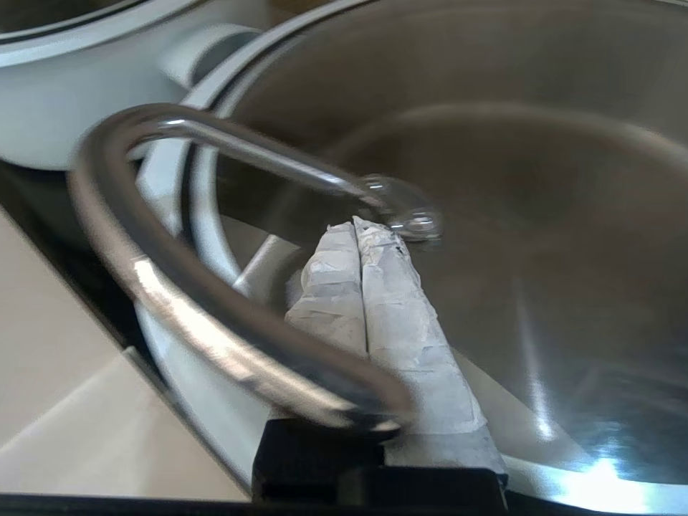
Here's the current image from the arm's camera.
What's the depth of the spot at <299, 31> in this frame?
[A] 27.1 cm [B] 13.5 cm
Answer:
[A]
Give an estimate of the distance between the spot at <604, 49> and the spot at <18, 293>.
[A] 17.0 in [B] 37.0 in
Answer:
[A]
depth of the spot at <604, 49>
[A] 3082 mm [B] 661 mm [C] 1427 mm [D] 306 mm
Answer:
[D]
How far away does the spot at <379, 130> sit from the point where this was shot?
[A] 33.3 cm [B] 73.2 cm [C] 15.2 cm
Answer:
[A]
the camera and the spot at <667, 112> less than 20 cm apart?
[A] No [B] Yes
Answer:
[A]
